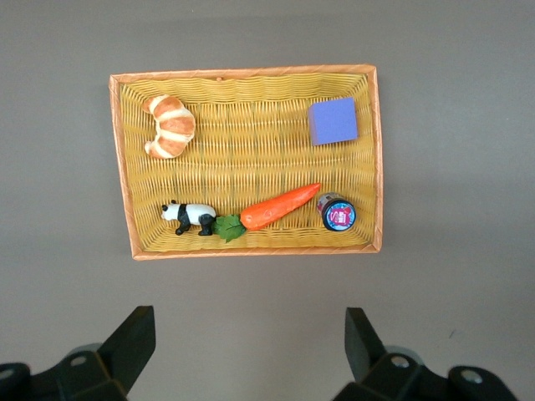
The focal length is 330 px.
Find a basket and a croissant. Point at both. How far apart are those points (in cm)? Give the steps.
Basket: at (252, 152), depth ~ 54.6 cm
Croissant: at (175, 120), depth ~ 49.2 cm
Gap across the image ~ 12.0 cm
Depth gap = 54.6 - 49.2 = 5.4 cm
Total distance = sqrt(gap across the image**2 + depth gap**2) = sqrt(12.0**2 + 5.4**2) = 13.2 cm
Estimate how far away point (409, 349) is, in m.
0.596
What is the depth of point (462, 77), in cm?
53.2
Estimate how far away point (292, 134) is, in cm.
54.1
